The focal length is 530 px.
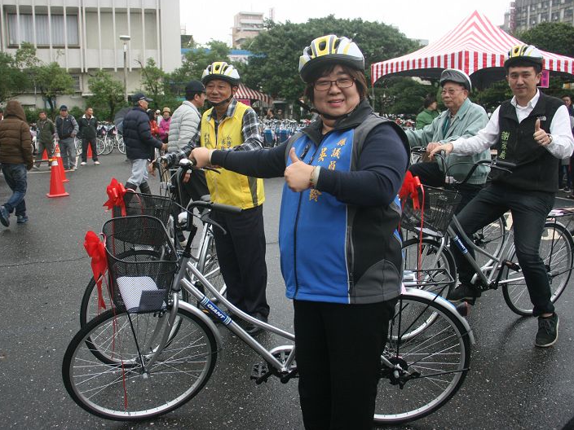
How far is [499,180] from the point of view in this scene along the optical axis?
3.91 m

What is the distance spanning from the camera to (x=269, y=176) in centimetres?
253

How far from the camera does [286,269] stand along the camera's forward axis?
2.18 meters

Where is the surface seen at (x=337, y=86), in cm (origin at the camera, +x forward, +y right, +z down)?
(211, 20, -51)

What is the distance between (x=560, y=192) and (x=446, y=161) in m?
7.80

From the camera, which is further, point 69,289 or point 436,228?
point 69,289

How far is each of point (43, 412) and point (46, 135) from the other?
46.6 feet

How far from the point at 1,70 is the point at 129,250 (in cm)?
2928

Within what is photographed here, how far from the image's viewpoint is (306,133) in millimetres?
2226

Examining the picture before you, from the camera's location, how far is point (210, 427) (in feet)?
9.46

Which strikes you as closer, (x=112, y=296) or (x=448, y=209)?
(x=112, y=296)

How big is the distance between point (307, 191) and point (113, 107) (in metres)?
32.5

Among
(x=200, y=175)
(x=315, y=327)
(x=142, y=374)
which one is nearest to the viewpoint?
(x=315, y=327)

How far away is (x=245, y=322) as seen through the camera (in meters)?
4.03

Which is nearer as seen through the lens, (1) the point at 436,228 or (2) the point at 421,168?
(1) the point at 436,228

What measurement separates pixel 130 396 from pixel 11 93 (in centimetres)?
3025

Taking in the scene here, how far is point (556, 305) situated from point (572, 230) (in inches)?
28.9

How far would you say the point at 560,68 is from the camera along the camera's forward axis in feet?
38.9

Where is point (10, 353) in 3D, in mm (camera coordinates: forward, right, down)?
(3703, -1962, 985)

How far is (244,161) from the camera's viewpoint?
2561 mm

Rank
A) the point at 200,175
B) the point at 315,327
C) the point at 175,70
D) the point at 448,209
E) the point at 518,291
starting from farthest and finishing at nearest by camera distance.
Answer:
the point at 175,70
the point at 200,175
the point at 518,291
the point at 448,209
the point at 315,327

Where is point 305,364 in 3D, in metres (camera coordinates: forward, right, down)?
(2.27, 0.08, 0.64)

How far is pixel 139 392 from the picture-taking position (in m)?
3.13
